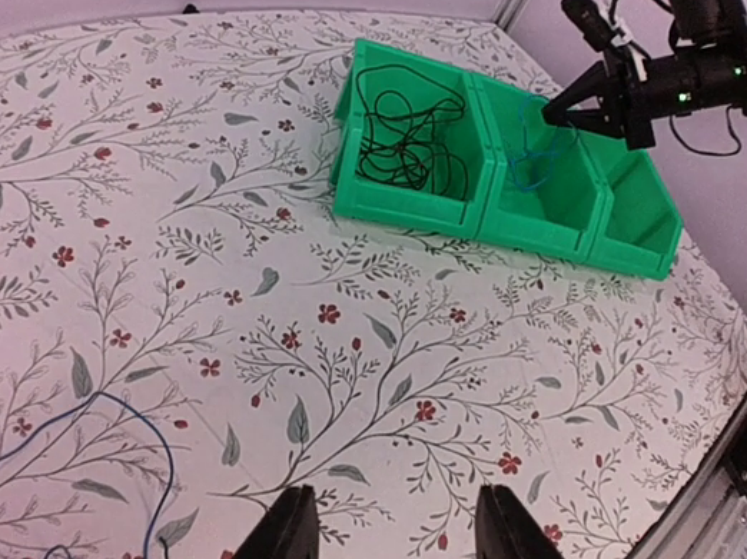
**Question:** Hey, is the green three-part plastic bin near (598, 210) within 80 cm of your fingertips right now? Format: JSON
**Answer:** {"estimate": true}

